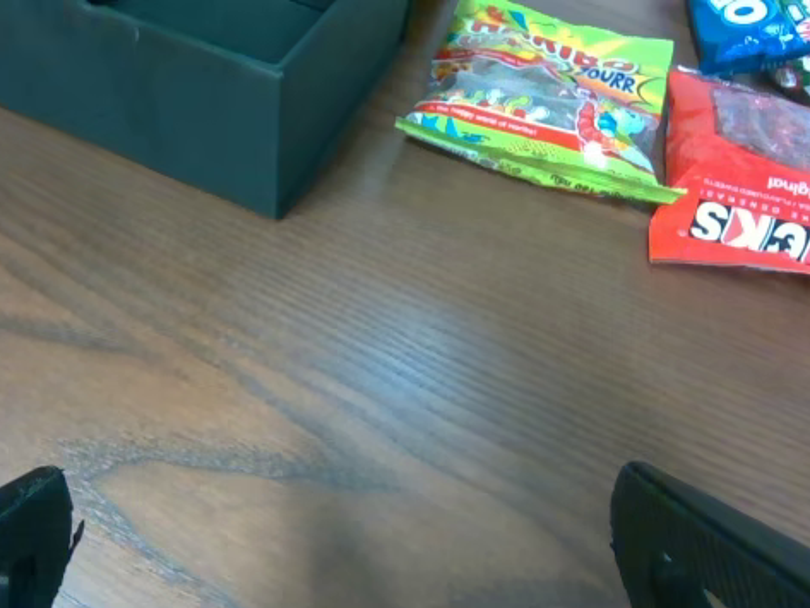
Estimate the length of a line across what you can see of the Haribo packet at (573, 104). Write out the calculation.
Real span ≈ 13.1 cm
Edge pixels: (432, 69), (658, 126)
Span in the image = √((658 - 432)² + (126 - 69)²) = 233 px
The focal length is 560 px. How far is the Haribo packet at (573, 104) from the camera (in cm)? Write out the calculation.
Depth = focal length × real span / span in the image = 560 × 13.1 / 233 = 31.5 cm
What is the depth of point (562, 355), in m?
0.238
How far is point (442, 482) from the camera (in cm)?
20.2
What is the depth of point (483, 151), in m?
0.281
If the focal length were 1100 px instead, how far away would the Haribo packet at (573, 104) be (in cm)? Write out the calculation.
Depth = focal length × real span / span in the image = 1100 × 13.1 / 233 = 61.8 cm
